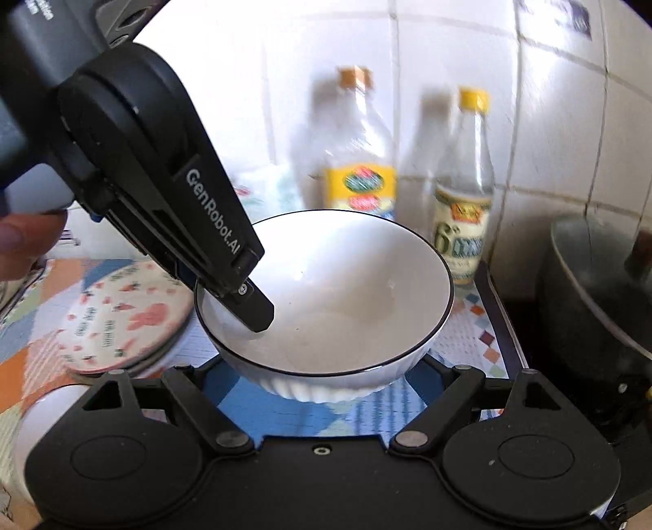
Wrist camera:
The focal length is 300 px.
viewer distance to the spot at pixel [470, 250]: 30 centimetres
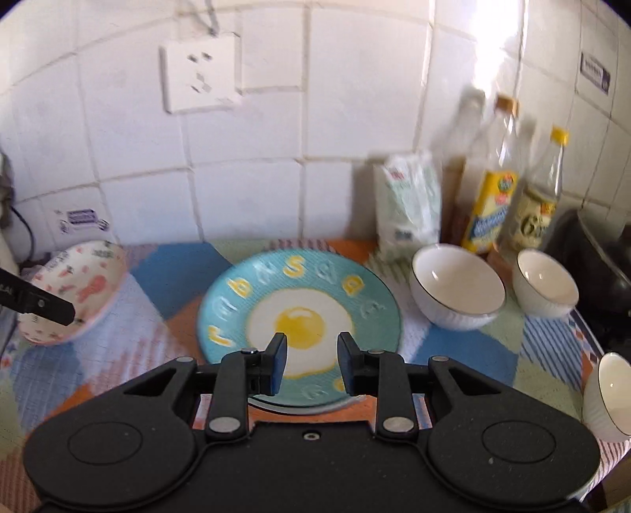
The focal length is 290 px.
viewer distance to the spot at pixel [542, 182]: 33 centimetres
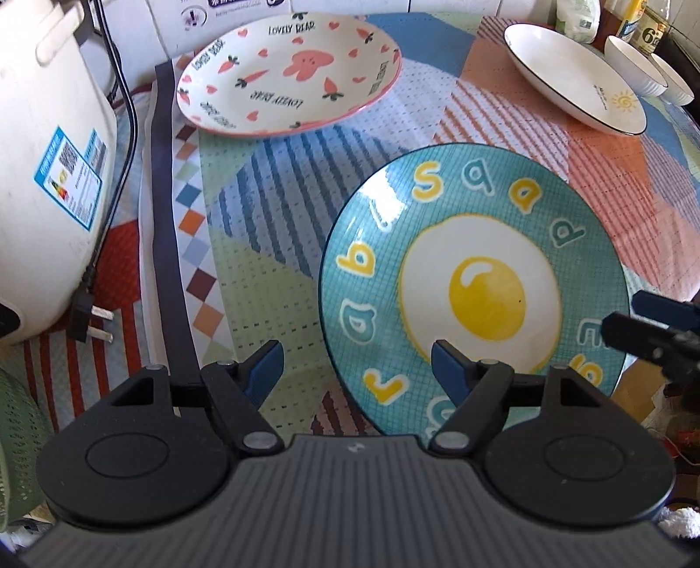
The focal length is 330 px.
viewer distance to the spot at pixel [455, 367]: 11 centimetres
